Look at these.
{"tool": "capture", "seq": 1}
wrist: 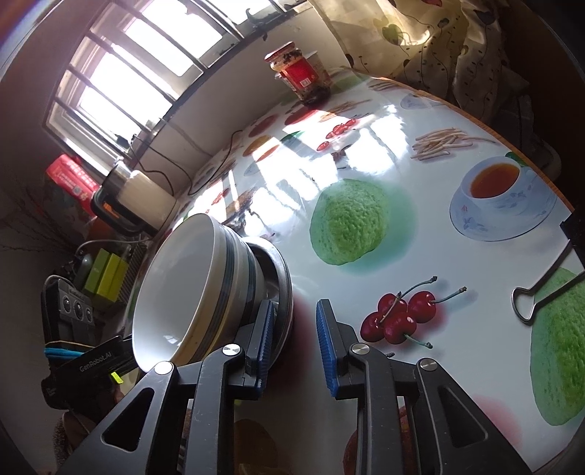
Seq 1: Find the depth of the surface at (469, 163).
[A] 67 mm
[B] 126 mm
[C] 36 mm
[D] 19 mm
B

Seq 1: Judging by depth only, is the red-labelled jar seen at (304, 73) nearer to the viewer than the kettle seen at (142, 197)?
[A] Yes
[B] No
A

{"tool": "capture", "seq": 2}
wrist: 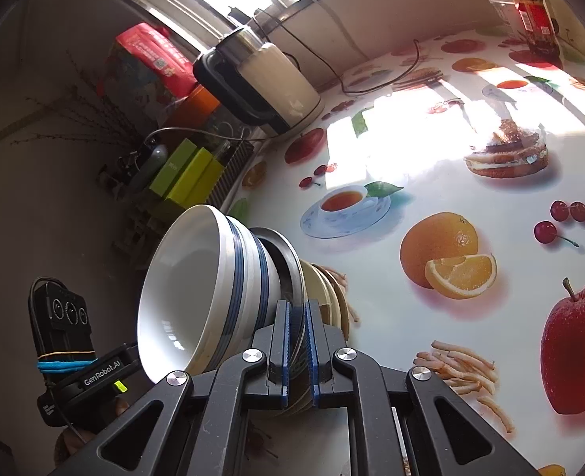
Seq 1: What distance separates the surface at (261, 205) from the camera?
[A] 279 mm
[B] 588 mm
A

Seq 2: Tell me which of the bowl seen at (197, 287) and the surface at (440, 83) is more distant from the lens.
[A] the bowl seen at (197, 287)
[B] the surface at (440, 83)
B

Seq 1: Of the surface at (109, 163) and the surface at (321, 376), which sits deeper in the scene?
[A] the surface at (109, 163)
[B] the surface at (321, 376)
A

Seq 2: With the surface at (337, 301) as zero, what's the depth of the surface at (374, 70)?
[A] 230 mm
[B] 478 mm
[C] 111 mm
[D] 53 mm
A

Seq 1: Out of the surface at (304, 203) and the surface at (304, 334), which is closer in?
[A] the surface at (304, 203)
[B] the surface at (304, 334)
B

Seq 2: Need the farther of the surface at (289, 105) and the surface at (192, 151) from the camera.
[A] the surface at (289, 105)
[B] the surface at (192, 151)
B

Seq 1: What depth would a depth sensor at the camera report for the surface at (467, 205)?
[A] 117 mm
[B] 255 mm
A

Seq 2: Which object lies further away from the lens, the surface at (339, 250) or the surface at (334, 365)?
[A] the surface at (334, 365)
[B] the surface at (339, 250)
B

